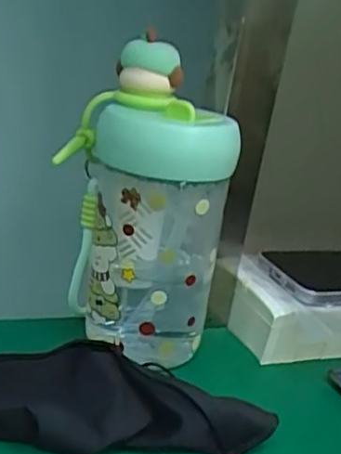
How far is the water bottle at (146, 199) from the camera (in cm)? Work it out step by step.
Endpoints: (167, 42), (106, 341)
Real span: about 19.4 cm
Span in the image = sqrt((167 - 106)^2 + (341 - 42)^2) = 305 px
Focal length: about 620 px
Distance = focal length * real span / span in the image = 620 * 19.4 / 305 = 39.4 cm
